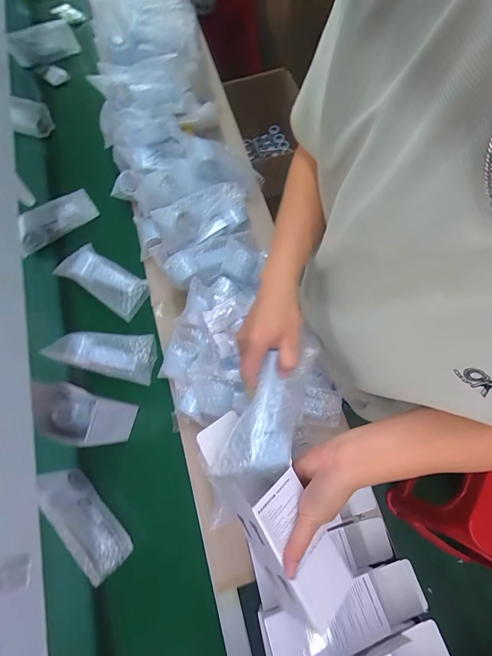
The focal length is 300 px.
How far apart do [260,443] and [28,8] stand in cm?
162.9

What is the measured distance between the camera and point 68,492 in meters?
0.57

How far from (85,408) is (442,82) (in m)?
0.58

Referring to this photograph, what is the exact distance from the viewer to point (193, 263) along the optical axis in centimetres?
61.7

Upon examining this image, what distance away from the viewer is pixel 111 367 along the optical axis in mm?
647

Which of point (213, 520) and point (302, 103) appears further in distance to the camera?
point (213, 520)

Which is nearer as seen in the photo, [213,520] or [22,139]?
[213,520]

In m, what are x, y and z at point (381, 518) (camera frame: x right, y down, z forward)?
(0.266, 0.374, 0.552)

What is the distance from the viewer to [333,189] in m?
0.30

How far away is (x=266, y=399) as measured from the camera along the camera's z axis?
0.34 metres

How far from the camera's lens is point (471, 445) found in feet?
0.99

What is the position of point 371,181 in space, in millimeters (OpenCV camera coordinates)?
(100, -115, 230)

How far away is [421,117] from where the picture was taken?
18.2cm

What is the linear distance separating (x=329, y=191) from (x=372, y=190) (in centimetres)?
8.4

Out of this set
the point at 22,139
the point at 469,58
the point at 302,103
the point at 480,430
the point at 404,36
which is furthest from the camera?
the point at 22,139

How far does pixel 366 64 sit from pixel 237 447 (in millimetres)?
363

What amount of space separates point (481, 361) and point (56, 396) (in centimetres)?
55.3

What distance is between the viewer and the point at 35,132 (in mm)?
917

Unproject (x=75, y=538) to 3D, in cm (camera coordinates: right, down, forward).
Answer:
(-29.8, 37.2, 52.9)

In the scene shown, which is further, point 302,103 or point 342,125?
point 302,103

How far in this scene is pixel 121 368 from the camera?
647 millimetres

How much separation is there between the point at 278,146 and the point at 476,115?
1.80 m

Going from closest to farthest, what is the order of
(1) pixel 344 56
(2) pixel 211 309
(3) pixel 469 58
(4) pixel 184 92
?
(3) pixel 469 58
(1) pixel 344 56
(2) pixel 211 309
(4) pixel 184 92
